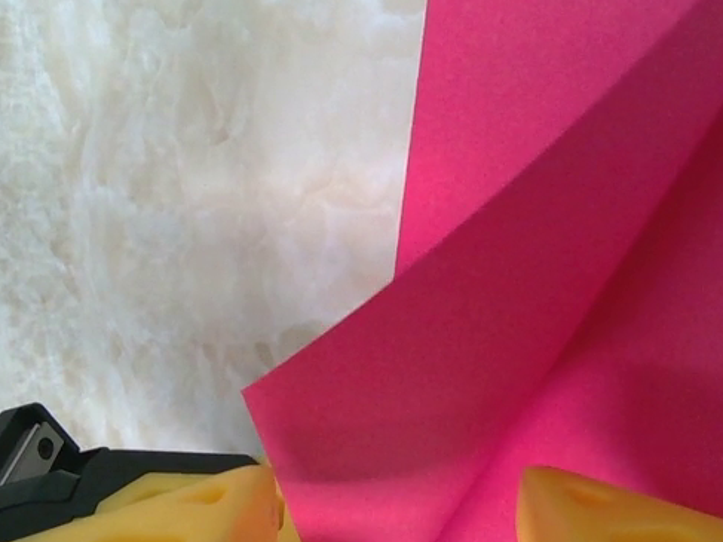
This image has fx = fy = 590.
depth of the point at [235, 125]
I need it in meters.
Estimated at 0.178 m.

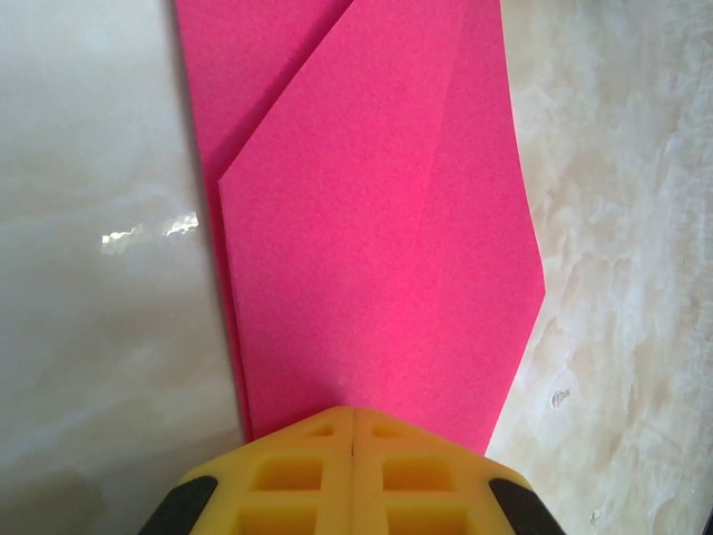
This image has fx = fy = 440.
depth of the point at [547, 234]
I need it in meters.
Estimated at 0.147 m.

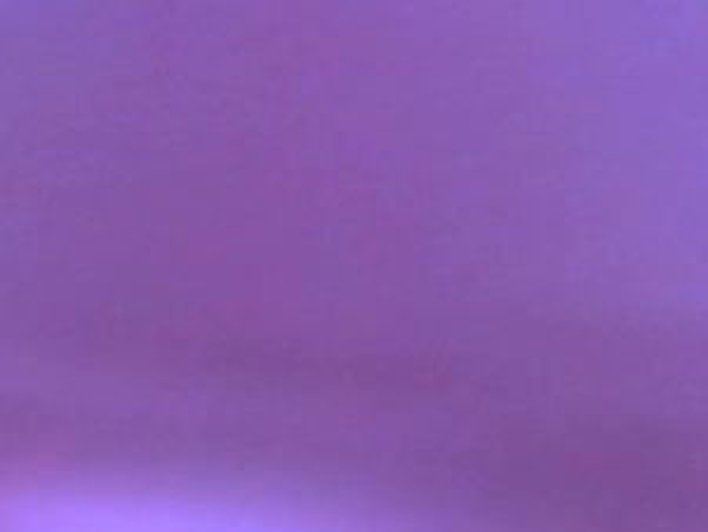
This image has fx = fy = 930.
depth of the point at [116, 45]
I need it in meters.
Estimated at 0.076 m.

